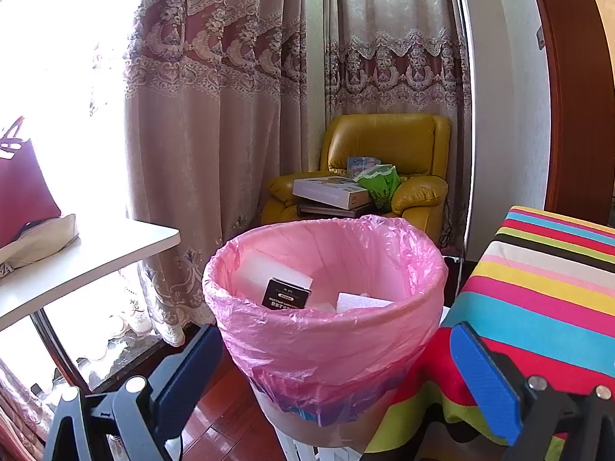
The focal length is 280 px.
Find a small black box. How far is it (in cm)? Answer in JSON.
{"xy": [285, 295], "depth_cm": 26.0}
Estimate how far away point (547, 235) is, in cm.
40.3
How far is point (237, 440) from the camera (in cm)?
72.8
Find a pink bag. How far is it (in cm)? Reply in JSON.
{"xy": [333, 335], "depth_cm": 17.2}
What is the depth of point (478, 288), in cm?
27.5
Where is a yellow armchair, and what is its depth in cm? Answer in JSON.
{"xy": [401, 138], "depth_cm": 157.6}
